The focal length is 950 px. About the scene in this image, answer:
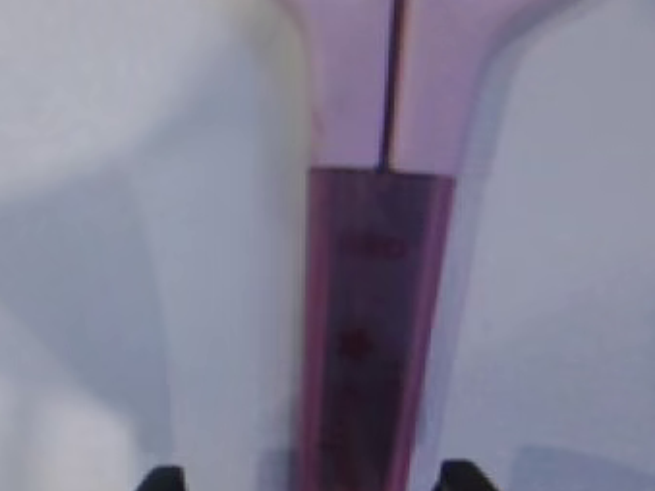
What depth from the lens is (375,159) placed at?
0.395 ft

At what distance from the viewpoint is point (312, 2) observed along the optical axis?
12.0cm

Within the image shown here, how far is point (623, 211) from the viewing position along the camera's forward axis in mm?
126

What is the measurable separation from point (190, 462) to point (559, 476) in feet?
0.174

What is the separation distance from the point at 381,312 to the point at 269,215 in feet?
0.066

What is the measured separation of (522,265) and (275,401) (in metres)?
0.039

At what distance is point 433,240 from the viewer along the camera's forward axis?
0.396ft

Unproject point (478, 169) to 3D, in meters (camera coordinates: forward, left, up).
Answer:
(0.126, -0.020, 0.010)

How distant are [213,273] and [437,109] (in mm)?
37

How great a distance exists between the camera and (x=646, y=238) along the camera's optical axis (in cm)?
12.7

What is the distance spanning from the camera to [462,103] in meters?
0.120

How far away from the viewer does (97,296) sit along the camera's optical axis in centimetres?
13.0

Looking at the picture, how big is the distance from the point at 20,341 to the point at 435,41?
0.228ft

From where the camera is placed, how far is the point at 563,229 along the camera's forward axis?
0.417 feet

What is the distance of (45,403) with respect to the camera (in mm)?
134

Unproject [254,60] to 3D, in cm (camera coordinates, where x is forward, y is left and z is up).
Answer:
(12.3, 0.9, 2.4)

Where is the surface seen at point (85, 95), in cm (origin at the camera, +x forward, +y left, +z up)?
(12.4, 3.1, 1.9)
